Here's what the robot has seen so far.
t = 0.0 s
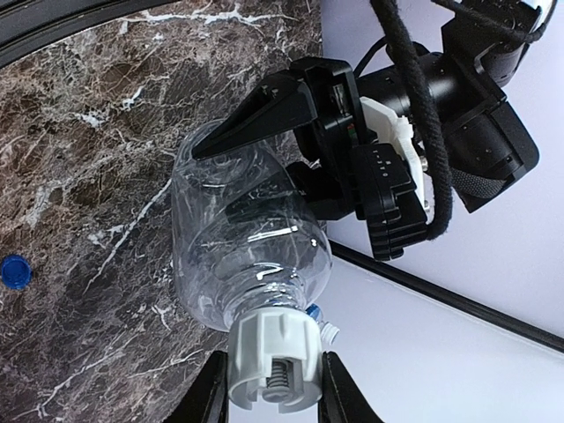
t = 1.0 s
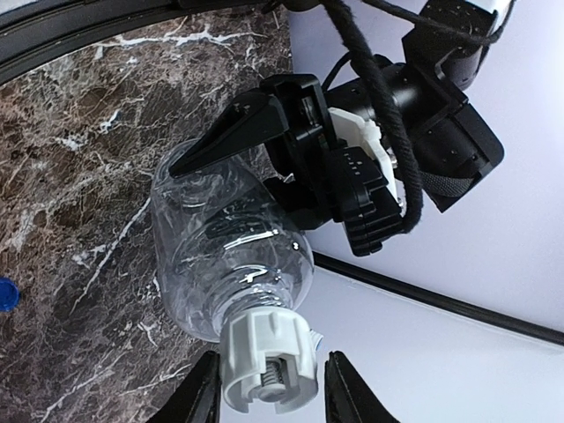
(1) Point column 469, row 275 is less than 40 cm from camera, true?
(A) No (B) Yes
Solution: (A) No
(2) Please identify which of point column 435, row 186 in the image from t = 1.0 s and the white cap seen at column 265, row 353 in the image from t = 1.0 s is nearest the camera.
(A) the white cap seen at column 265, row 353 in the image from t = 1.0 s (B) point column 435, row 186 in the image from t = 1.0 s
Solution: (A) the white cap seen at column 265, row 353 in the image from t = 1.0 s
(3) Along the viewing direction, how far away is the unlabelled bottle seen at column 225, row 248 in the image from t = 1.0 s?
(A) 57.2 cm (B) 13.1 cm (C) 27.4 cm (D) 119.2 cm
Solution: (B) 13.1 cm
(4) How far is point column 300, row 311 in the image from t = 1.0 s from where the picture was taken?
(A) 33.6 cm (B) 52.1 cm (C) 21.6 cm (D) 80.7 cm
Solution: (D) 80.7 cm
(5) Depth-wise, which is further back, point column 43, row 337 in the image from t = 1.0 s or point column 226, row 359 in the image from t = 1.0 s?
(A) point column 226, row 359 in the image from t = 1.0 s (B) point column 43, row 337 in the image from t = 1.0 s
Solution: (B) point column 43, row 337 in the image from t = 1.0 s
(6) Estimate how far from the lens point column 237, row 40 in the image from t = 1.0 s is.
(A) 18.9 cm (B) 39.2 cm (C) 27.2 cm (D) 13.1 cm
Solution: (B) 39.2 cm
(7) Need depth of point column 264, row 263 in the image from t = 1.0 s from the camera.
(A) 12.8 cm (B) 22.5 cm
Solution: (A) 12.8 cm
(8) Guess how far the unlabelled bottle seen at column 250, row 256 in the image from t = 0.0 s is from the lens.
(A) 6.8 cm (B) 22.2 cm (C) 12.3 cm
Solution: (C) 12.3 cm
